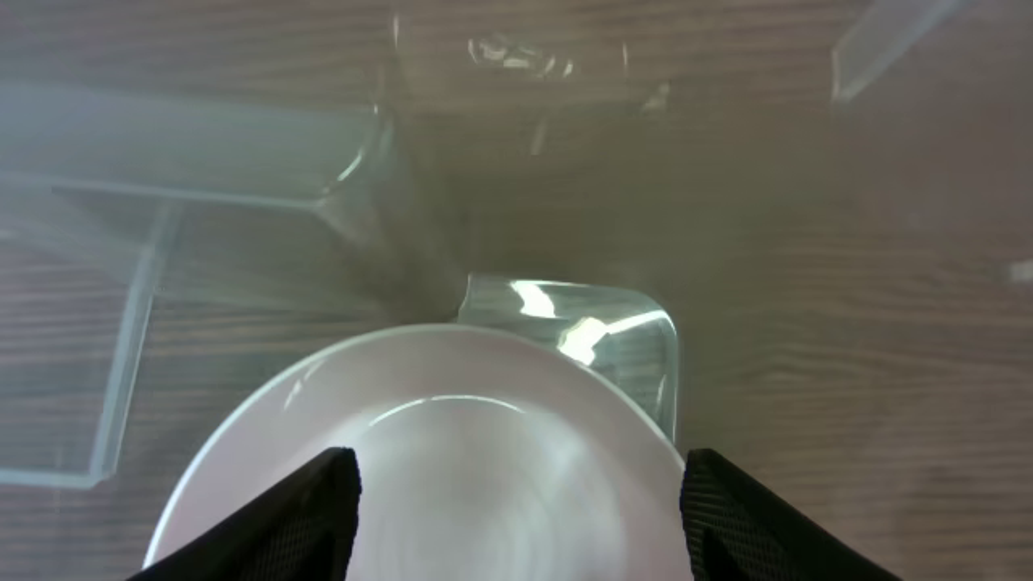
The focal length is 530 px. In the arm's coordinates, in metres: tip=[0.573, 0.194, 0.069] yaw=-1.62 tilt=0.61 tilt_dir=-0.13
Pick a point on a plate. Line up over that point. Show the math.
Plate: at (449, 417)
Where the gripper would land: (502, 449)
Offset right in the image ≈ -0.014 m
Offset up in the image ≈ 0.008 m
Image right, in the arm's axes = (cos(yaw), sin(yaw)) = (cos(-1.62), sin(-1.62)) = (-0.049, -0.999)
Image up, in the arm's axes = (-sin(yaw), cos(yaw)) = (0.999, -0.049)
Move = offset right × image right + offset up × image up = -0.014 × (-0.049, -0.999) + 0.008 × (0.999, -0.049) = (0.009, 0.014) m
Target = tip + move = (0.573, 0.194) + (0.009, 0.014) = (0.582, 0.208) m
Length of the move = √(0.009² + 0.014²) = 0.017 m
Already lined up (within 0.02 m)? 0.017 < 0.02, so yes
